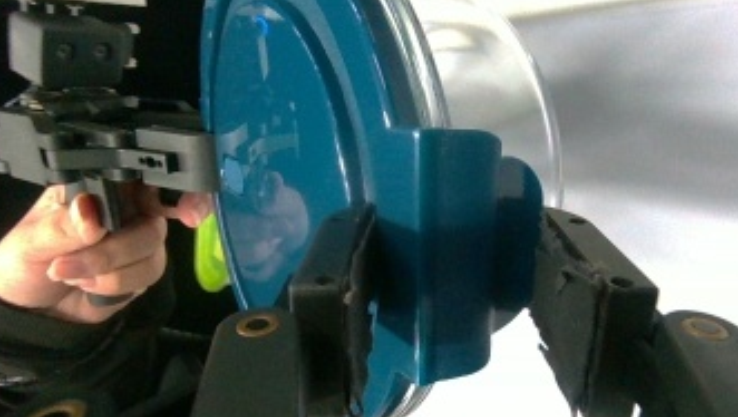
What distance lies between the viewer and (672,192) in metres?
0.192

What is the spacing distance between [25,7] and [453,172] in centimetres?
23.9

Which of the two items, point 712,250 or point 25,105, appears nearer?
point 712,250

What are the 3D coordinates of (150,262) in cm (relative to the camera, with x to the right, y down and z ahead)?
(-11.9, 3.0, 27.2)

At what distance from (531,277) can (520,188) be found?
18 millimetres

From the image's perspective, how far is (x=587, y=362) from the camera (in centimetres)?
7.0

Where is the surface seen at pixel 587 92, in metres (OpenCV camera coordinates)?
(0.107, -0.057, 0.231)

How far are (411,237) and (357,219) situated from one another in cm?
1.1

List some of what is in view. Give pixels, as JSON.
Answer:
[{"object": "lid", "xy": [286, 148]}]

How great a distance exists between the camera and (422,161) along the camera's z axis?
3.16 inches

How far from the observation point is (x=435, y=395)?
285 millimetres

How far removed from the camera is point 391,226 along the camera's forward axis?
0.292ft

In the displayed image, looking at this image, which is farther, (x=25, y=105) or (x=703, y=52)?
(x=25, y=105)

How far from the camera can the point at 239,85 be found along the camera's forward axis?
0.180 metres

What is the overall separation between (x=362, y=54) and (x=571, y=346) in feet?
0.212

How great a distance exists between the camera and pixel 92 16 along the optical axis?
0.815 feet

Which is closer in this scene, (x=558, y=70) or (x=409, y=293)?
(x=409, y=293)

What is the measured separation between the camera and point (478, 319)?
0.088m
